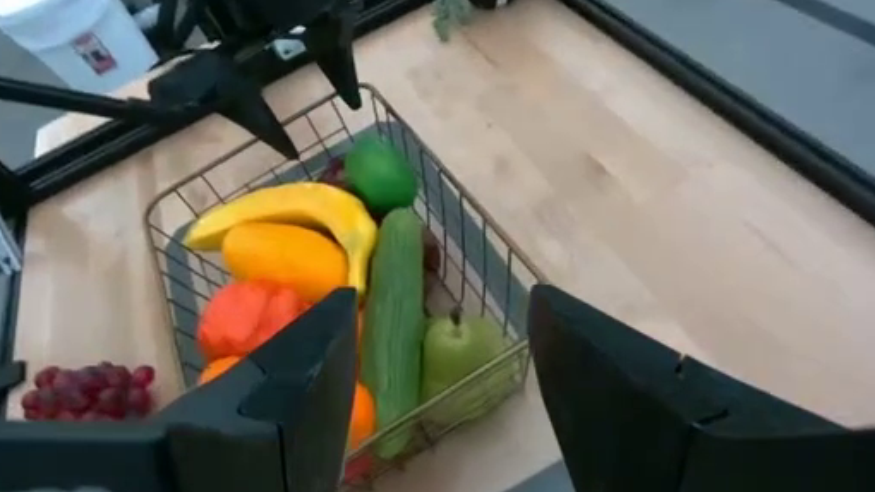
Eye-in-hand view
If you push the yellow banana at pixel x=304, y=203 toward the centre of the photo, on which side of it are you, right or left?
Answer: left
If this photo were flipped top-to-bottom, on which side of centre would the yellow banana at pixel x=304, y=203 be: left or right?
Answer: left
